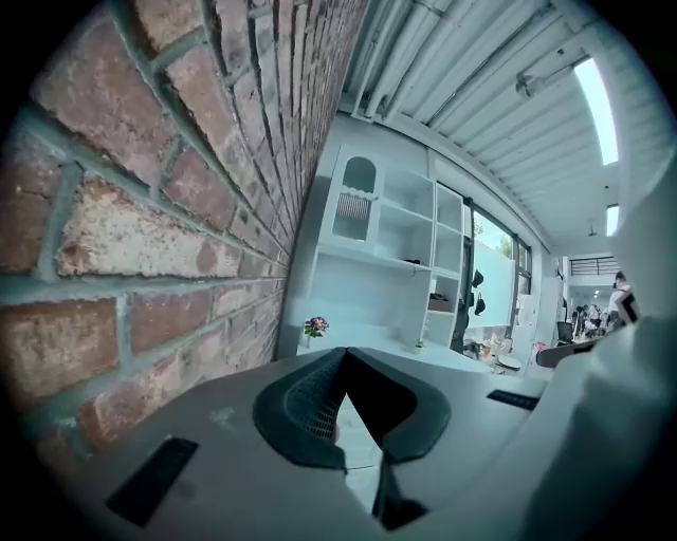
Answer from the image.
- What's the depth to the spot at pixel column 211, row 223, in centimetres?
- 13.8 cm
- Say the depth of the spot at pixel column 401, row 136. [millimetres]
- 1304 mm
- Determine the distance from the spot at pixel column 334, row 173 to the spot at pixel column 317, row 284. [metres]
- 0.701 m
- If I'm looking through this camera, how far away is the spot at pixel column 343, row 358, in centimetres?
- 9.8 cm
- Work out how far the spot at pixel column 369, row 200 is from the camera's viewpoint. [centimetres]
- 81.9 cm
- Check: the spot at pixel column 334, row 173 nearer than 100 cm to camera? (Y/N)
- Y
